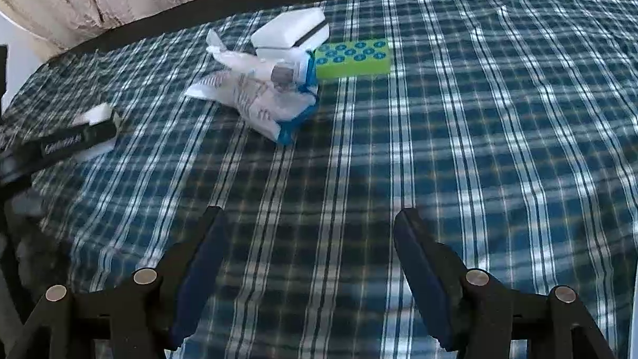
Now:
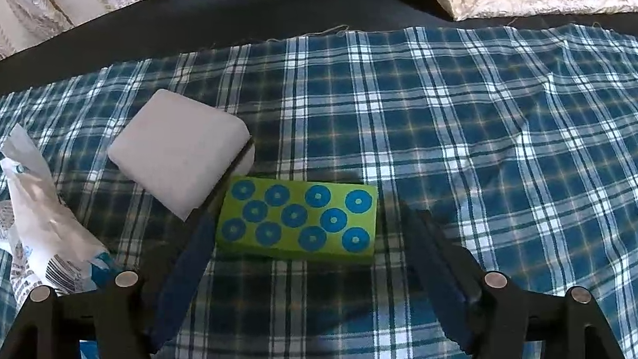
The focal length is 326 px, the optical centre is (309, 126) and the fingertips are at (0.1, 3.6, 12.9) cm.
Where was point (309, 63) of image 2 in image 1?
[359, 7]
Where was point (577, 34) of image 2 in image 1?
out of view
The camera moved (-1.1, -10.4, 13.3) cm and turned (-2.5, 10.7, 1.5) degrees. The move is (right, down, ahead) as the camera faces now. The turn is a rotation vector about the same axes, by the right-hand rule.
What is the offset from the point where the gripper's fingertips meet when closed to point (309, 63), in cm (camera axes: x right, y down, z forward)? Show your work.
Same point in image 1: (359, 7)
Lens distortion: too large to triangulate
Depth ≈ 19.1 cm
Right of the camera = (x - centre x) · depth / focal length = (309 - 309) · 19.1 / 326 = 0.0 cm
Down from the camera = (y - centre y) · depth / focal length = (63 - 126) · 19.1 / 326 = -3.7 cm
Offset = (right, down, depth) - fingertips = (0.0, -3.7, 19.1) - (0.1, 3.6, 12.9) = (-0.1, -7.3, 6.2) cm
Would closing now pinch that exact spot? no
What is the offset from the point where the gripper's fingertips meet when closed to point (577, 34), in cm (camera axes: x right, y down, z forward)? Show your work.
Same point in image 1: out of view, so can't triangulate
Depth ≈ 18.5 cm
Right of the camera ≈ 21.3 cm
Down from the camera ≈ -7.3 cm
Offset = (right, down, depth) - fingertips = (21.3, -7.3, 18.5) - (0.1, 3.6, 12.9) = (21.2, -10.9, 5.6) cm
Would closing now pinch that exact spot? no
